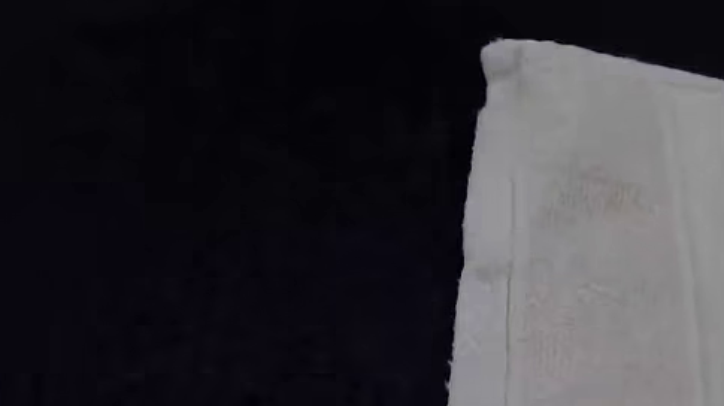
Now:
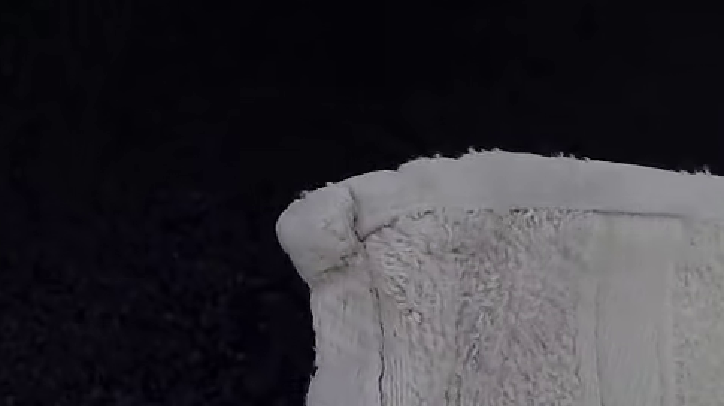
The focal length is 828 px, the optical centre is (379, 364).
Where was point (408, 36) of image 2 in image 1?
out of view
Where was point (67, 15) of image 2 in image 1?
out of view
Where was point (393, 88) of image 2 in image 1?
out of view
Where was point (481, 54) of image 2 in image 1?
out of view
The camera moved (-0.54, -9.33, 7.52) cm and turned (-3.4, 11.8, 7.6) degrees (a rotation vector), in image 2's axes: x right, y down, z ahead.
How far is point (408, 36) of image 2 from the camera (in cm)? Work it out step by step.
Match in image 1: out of view, so can't triangulate
Estimated depth ≈ 20.4 cm
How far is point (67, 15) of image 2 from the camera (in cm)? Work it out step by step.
Match in image 1: out of view, so can't triangulate
Estimated depth ≈ 19.9 cm
